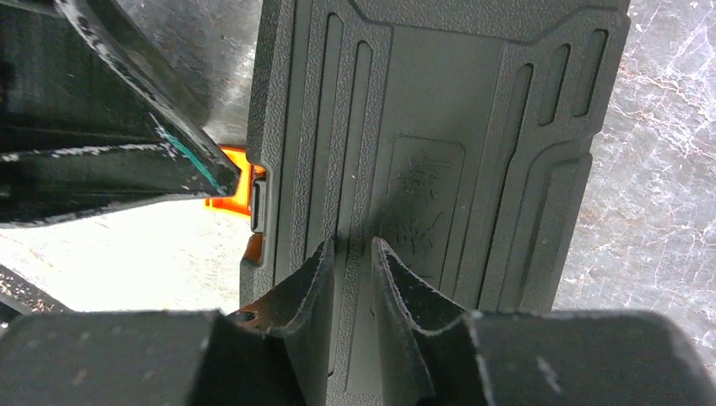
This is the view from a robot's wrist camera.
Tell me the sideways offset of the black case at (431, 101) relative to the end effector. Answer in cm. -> right 3.0 cm
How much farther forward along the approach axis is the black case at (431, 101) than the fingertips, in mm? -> 36 mm
